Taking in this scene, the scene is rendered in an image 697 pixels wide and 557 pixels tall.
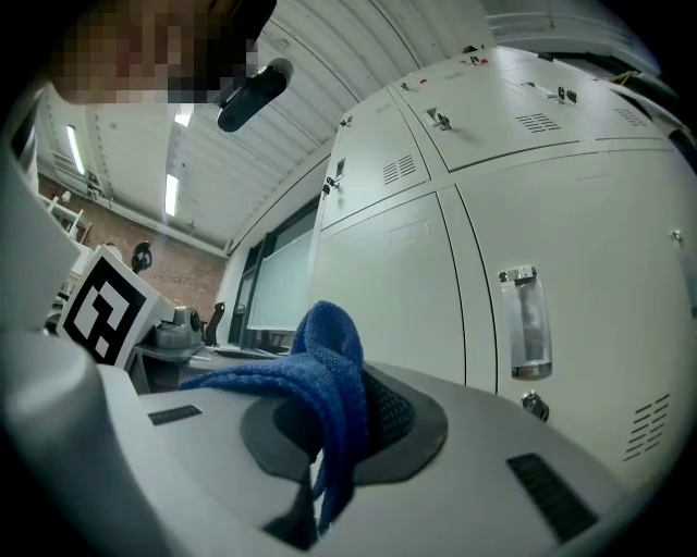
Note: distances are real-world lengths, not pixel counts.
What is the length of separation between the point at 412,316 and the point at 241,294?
3.81 meters

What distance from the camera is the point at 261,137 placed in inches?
63.90

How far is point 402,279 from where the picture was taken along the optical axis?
0.698ft

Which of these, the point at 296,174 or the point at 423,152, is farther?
the point at 296,174

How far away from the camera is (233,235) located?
347.3 cm

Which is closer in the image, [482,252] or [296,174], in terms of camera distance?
[482,252]

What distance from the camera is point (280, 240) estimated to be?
2.74 m

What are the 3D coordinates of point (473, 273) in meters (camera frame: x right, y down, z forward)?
(0.136, -0.005, 0.157)

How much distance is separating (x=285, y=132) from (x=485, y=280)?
2.52 metres

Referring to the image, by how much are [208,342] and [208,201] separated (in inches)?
103.71

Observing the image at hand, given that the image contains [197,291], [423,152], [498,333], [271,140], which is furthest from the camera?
[197,291]

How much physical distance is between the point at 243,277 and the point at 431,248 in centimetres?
393.4

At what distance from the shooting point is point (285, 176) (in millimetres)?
2222

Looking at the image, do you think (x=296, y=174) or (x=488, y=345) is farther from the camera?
(x=296, y=174)

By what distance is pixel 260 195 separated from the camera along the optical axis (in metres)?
2.52

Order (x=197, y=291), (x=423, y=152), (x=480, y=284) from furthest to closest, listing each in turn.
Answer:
1. (x=197, y=291)
2. (x=423, y=152)
3. (x=480, y=284)

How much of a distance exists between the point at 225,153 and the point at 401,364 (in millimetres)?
3109

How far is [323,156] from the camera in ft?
5.51

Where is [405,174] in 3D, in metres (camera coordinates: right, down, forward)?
(0.104, -0.192, 0.267)

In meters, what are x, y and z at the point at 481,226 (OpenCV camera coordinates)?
(0.159, -0.062, 0.162)

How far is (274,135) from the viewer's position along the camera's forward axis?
162.1cm

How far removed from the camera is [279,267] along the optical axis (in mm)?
2347

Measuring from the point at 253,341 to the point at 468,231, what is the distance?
313.6cm
